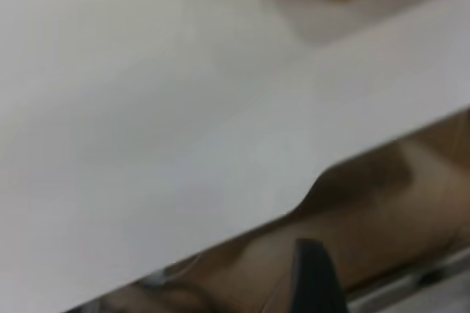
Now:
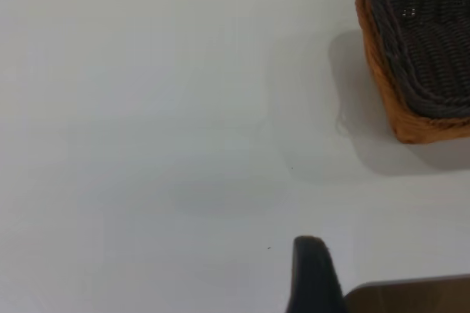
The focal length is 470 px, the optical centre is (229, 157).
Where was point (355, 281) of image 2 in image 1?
[321, 163]
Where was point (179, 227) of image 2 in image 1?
[132, 167]
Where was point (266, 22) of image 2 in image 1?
out of view
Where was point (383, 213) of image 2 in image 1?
[333, 85]
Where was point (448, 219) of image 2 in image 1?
[398, 71]
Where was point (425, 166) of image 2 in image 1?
[365, 20]
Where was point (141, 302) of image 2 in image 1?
[120, 253]
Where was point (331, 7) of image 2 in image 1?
out of view
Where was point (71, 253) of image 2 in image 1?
[30, 229]
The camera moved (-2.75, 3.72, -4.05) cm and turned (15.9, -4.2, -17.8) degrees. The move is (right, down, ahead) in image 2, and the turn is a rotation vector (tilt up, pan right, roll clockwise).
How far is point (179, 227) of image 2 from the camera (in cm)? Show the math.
Match in image 1: (132, 167)
Lens distortion: small
With the camera's turn undone = (132, 167) rotated by (-15.9, 4.2, 17.8) degrees = (145, 272)
Disparity in y = 272 − 227 = 45 px
Pixels from centre = 272 − 157 = 115 px
Depth = (focal length × move down − pixels from centre × move ahead) ÷ disparity = (470 × 3.72 − 115 × (-4.05)) ÷ 45 = (1748.4 − (-465.75)) ÷ 45 = 2214.15 ÷ 45 = 49.2 cm
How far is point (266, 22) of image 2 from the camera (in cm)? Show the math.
Match in image 1: out of view, so can't triangulate
Estimated depth ≈ 60.5 cm
